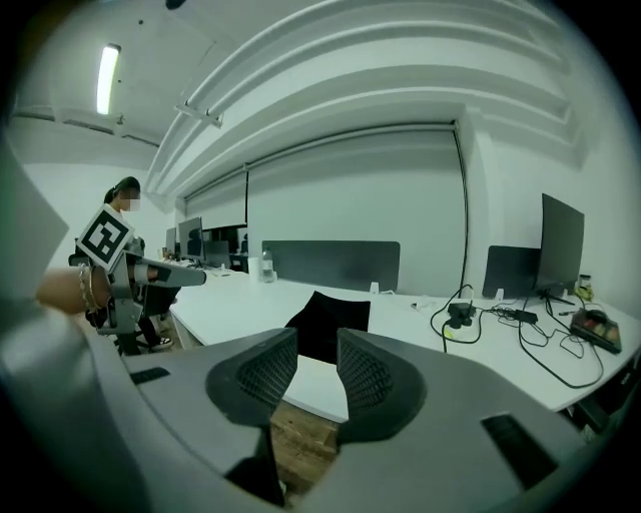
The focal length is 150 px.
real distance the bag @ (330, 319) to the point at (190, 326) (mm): 478
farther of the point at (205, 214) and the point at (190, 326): point at (205, 214)
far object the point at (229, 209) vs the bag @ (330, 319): point at (229, 209)
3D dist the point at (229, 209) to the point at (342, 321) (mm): 1669
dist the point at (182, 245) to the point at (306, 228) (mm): 1363
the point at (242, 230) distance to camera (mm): 1514
